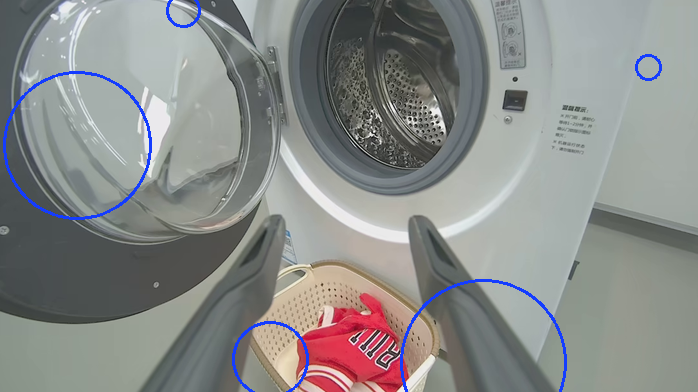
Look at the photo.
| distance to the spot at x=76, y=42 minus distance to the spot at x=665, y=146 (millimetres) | -493 |
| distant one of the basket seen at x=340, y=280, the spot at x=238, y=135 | basket seen at x=340, y=280 |
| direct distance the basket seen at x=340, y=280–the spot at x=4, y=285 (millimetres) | 470 |
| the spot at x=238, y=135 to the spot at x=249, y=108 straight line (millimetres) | 39 |
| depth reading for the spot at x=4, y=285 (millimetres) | 228 |
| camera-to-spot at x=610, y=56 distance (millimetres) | 282 |
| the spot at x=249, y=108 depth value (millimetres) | 417 |
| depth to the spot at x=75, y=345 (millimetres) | 648 |
